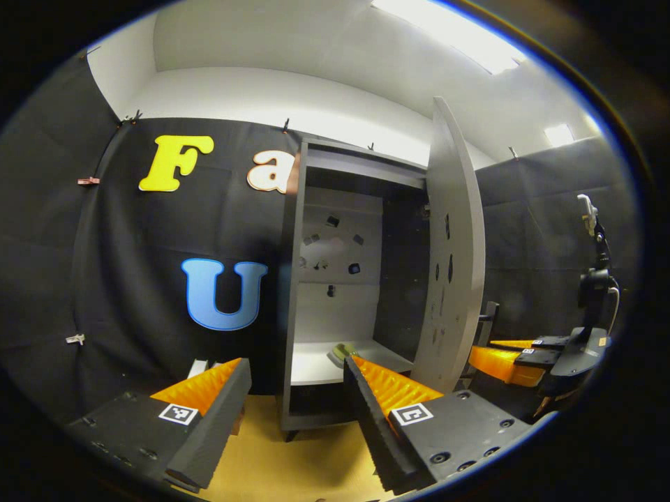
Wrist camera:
> How far does the spot at pixel (152, 306) lie from the point of view of this shot in millimetres?
615
> the depth at the cabinet near (340, 279) in millimetres?
802
> Quick one: the spot at pixel (255, 101) or the spot near (313, 365), which is farther out from the camera?
spot at pixel (255, 101)
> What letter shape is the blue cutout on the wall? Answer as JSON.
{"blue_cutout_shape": "U"}
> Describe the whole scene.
A wide-angle view shows a grey cabinet standing against black fabric that covers the walls, with colourful letter cutouts hung beside it. Black gripper jaws with orange parts and printed markers reach in from the bottom, and another robot arm is at the right. The floor is yellowish, and bright lights shine from the ceiling.
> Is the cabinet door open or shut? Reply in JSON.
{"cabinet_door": "open"}
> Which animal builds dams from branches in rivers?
Beavers build dams from branches in rivers.
